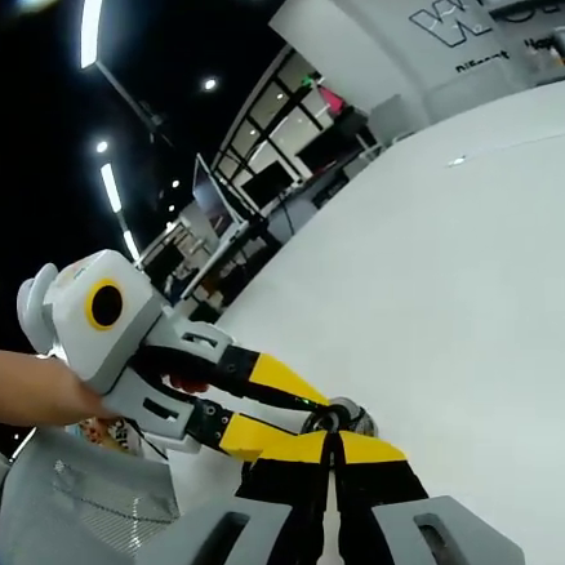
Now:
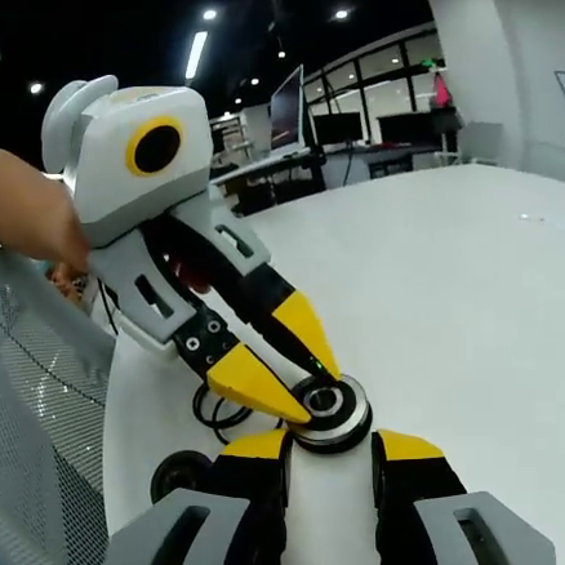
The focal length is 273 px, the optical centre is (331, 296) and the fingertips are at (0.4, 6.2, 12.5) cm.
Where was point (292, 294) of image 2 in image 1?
[258, 358]
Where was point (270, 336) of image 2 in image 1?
[262, 397]
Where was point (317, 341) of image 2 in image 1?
[295, 383]
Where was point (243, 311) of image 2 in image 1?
[234, 389]
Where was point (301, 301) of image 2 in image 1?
[267, 359]
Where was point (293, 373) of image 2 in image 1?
[296, 418]
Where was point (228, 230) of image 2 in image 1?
[192, 334]
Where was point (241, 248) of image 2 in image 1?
[209, 342]
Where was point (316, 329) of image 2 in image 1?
[289, 375]
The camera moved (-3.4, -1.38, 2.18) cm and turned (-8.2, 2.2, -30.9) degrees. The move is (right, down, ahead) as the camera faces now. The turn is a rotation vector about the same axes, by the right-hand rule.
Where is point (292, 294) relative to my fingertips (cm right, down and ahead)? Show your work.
In image 1: (258, 358)
Lens distortion: too large to triangulate
Depth ≈ 13.3 cm
Right of the camera = (x - centre x) · depth / focal length = (292 - 331) · 13.3 / 273 = -1.9 cm
Down from the camera = (y - centre y) · depth / focal length = (294 - 296) · 13.3 / 273 = -0.1 cm
From the fingertips = (right, down, depth) - fingertips = (-1.9, -0.1, 13.3) - (0.4, 6.2, 12.5) = (-2.3, -6.3, 0.8) cm
Between the fingers? no
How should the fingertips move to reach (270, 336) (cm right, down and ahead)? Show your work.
In image 1: (262, 397)
Lens distortion: too large to triangulate
Depth ≈ 13.6 cm
Right of the camera = (x - centre x) · depth / focal length = (270 - 331) · 13.6 / 273 = -3.0 cm
Down from the camera = (y - centre y) · depth / focal length = (336 - 296) · 13.6 / 273 = 2.0 cm
From the fingertips = (right, down, depth) - fingertips = (-3.0, 2.0, 13.6) - (0.4, 6.2, 12.5) = (-3.4, -4.2, 1.1) cm
Between the fingers? no
